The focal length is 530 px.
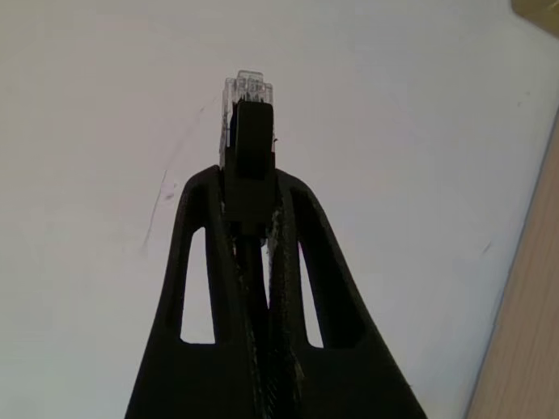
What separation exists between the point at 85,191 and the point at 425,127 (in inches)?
14.17

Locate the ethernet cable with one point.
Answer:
(248, 88)

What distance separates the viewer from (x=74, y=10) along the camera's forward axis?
0.473 m

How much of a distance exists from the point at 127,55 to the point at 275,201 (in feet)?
1.398

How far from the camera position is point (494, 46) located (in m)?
0.627

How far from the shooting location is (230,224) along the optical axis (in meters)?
0.111

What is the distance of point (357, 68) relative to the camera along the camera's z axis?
567mm

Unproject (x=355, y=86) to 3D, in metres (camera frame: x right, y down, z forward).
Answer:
(0.076, -0.128, 0.564)

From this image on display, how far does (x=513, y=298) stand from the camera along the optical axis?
1.950ft

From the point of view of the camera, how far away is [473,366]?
1.928ft

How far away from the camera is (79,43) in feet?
1.551

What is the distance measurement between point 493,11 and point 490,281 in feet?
0.993

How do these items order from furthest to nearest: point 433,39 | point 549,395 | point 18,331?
1. point 433,39
2. point 549,395
3. point 18,331

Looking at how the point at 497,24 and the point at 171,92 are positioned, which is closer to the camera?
the point at 171,92

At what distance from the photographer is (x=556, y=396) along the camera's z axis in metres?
0.504

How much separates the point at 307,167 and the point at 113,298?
0.751 ft

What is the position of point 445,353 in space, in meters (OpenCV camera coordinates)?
(0.169, 0.150, 0.575)

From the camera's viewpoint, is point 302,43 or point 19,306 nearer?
point 19,306
